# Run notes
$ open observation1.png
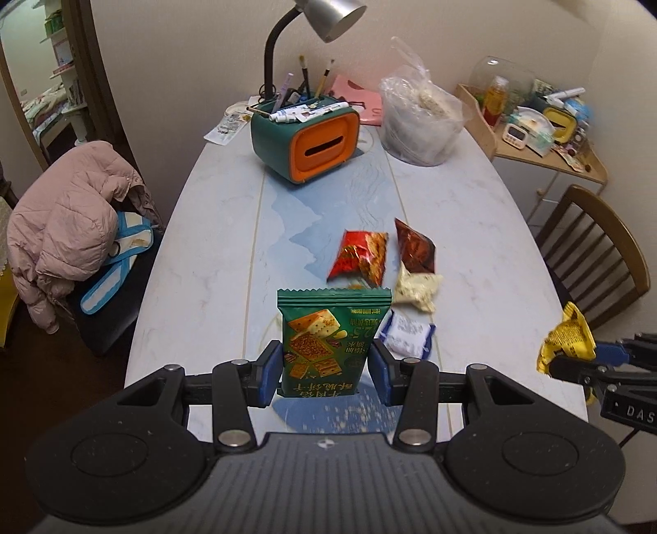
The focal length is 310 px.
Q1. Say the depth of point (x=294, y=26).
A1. ~28.2 inches

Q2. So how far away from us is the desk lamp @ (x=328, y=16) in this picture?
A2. ~19.5 inches

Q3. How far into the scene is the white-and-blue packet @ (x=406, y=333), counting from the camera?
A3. ~17.3 inches

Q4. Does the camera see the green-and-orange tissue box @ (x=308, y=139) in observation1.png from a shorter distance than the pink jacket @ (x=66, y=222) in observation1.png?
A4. Yes

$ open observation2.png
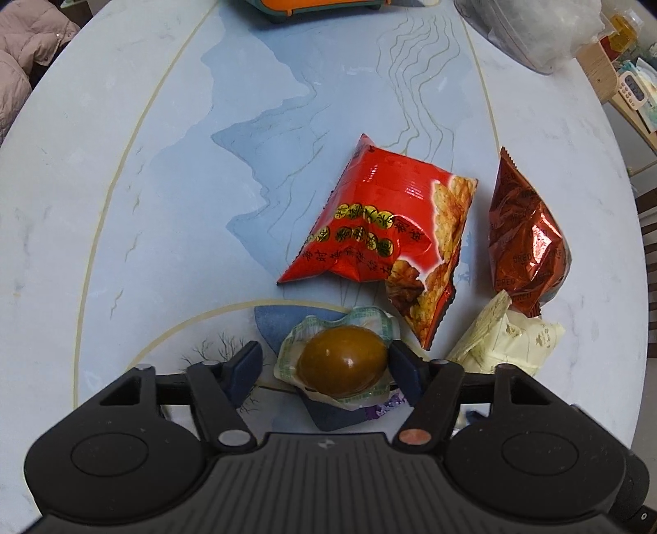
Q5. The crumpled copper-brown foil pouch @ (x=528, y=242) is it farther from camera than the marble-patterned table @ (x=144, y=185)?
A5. No

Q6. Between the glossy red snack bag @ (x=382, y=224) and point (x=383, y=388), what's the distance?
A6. ~3.1 inches

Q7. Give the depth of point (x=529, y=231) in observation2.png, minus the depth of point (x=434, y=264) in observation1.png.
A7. -13.5 inches

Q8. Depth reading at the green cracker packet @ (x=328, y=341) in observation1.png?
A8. ~5.6 inches

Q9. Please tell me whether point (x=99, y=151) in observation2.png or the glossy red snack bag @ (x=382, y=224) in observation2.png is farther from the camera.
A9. Point (x=99, y=151) in observation2.png

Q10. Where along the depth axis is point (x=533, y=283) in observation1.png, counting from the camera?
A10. ~20.4 inches

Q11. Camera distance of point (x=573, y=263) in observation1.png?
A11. ~34.0 inches

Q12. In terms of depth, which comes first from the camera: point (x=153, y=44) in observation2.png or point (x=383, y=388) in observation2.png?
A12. Point (x=383, y=388) in observation2.png

